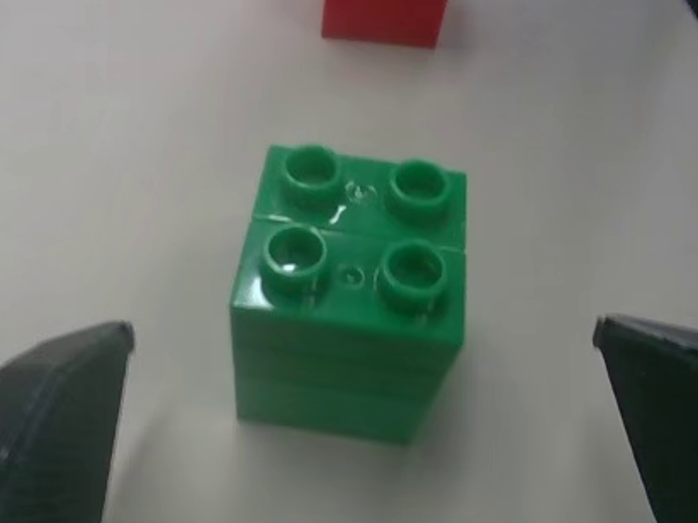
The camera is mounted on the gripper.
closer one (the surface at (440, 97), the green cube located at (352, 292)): The green cube located at (352, 292)
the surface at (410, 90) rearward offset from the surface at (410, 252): 7.2 centimetres
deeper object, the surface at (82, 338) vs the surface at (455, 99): The surface at (455, 99)
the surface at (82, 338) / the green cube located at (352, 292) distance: 3.7 centimetres
